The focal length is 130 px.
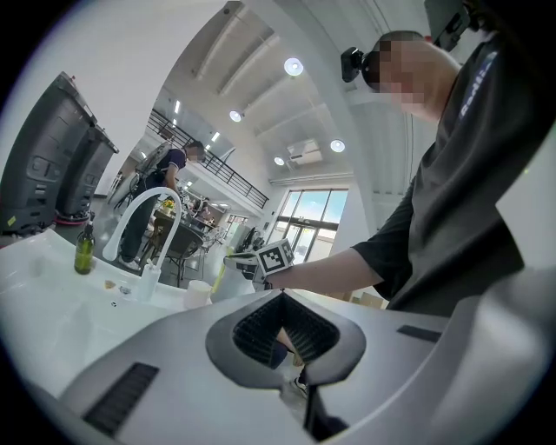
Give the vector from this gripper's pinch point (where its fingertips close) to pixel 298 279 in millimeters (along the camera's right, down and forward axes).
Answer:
(37, 83, 192)

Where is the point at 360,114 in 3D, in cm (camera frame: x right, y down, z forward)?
(93.7, -126.2, 111.1)

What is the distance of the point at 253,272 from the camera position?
334mm

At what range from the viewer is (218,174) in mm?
5161

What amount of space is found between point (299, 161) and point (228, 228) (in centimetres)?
462.7

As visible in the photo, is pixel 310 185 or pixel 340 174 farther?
pixel 310 185

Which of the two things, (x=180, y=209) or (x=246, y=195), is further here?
(x=246, y=195)

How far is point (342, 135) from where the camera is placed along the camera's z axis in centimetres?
128.1

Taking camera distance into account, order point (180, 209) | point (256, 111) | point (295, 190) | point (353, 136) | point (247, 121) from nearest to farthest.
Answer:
point (180, 209), point (353, 136), point (256, 111), point (247, 121), point (295, 190)

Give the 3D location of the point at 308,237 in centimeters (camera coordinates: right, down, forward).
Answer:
(114.4, 57.3, 508.8)

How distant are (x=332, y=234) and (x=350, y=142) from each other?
12.047ft

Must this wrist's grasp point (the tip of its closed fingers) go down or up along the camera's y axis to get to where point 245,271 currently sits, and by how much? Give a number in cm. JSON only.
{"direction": "down", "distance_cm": 7.9}

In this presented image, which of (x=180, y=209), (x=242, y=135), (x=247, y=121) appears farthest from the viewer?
(x=242, y=135)

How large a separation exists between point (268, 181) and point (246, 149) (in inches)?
80.90

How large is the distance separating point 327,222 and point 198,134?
21.664 ft

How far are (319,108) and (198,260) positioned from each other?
531.5cm

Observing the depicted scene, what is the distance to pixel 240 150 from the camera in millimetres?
5472

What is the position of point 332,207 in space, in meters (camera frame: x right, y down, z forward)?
(2.072, -0.631, 4.964)

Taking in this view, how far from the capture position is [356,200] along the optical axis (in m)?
4.170

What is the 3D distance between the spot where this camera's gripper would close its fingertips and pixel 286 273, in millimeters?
212

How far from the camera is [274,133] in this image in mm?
4768

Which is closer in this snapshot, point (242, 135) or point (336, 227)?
point (336, 227)

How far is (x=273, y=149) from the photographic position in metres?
5.620

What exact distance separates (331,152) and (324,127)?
1.054m

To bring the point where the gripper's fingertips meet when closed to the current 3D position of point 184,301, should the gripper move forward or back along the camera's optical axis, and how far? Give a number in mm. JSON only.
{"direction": "forward", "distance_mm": 266}

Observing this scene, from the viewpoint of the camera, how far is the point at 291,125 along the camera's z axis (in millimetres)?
4174

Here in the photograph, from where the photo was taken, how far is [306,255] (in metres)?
4.810
